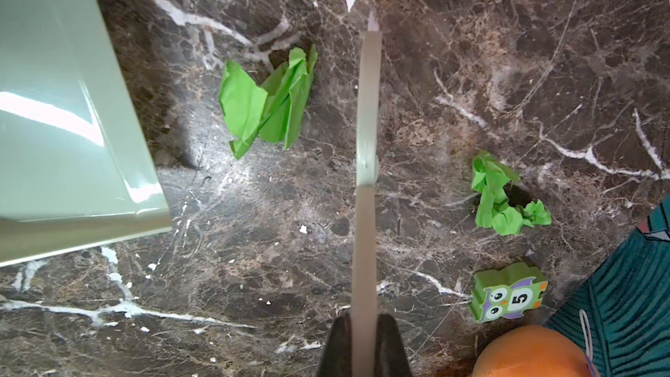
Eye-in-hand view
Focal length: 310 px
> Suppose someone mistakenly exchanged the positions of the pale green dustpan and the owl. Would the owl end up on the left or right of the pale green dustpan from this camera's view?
left
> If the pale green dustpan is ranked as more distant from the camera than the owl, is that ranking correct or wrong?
wrong
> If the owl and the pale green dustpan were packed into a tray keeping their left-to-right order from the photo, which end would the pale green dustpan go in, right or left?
left
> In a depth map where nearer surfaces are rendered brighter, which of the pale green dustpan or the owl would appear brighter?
the pale green dustpan
